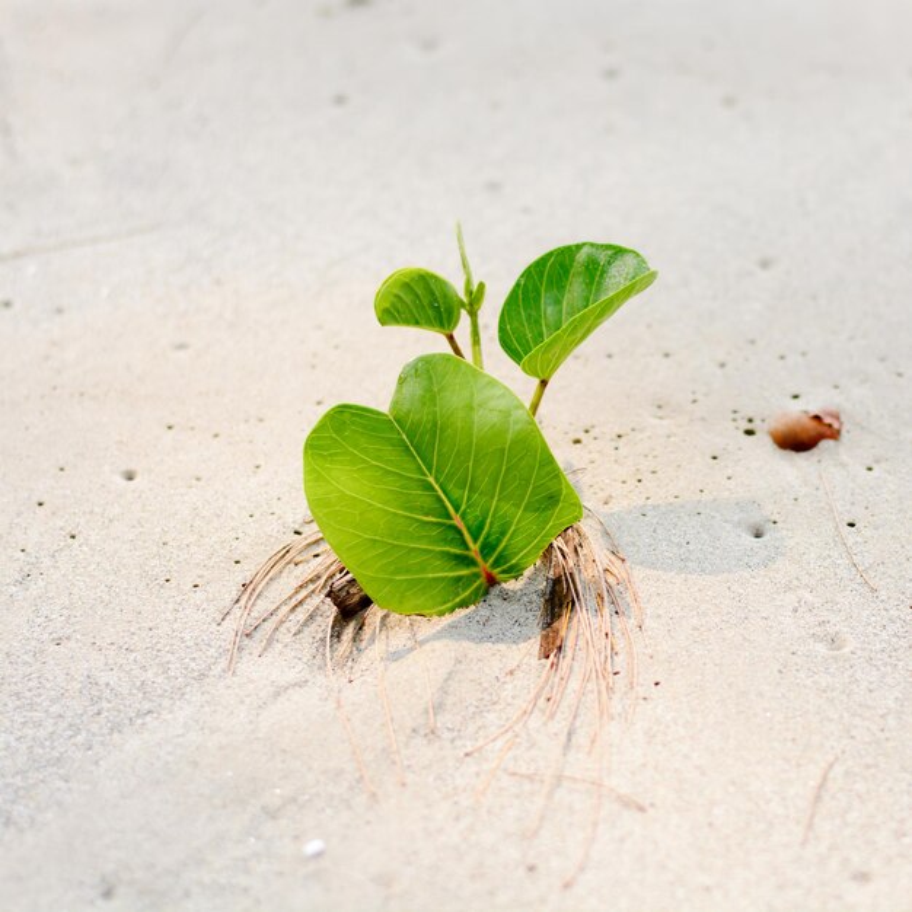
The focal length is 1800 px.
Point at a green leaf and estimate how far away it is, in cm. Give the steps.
Position in the image: (436, 488)
Endpoints: (308, 491), (570, 485)
Apparent size = √((570 − 308)² + (491 − 485)²) = 262 px
Actual size ≈ 6.8 cm
Depth = focal length × actual size ÷ apparent size = 1800 × 6.8 ÷ 262 = 46.7 cm
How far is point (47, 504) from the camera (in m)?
0.542
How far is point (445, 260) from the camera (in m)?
0.645
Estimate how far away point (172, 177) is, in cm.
69.8
